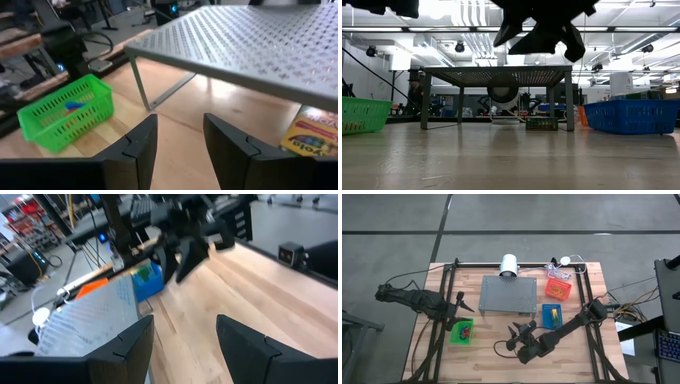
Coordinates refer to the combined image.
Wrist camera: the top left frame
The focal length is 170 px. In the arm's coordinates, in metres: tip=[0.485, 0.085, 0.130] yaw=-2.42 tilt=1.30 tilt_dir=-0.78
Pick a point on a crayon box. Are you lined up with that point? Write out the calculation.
Crayon box: pixel (313, 133)
Going straight down, the gripper lands at: (186, 128)
Error right in the image ≈ 0.140 m
Error up in the image ≈ 0.062 m (measured in the arm's xy plane; from this camera angle, the point appears below the landing spot)
Image right, in the arm's axes = (cos(yaw), sin(yaw)) = (cos(-2.42), sin(-2.42)) = (-0.751, -0.661)
Image up, in the arm's axes = (-sin(yaw), cos(yaw)) = (0.661, -0.751)
Move = error right * image right + error up * image up = 0.140 * (-0.751, -0.661) + 0.062 * (0.661, -0.751) = (-0.064, -0.139) m
New position = tip + move = (0.485, 0.085) + (-0.064, -0.139) = (0.421, -0.054) m
Distance to move = sqrt((-0.064)^2 + (-0.139)^2) = 0.153 m
Lined up (within 0.02 m)? 0.153 >= 0.02, so no
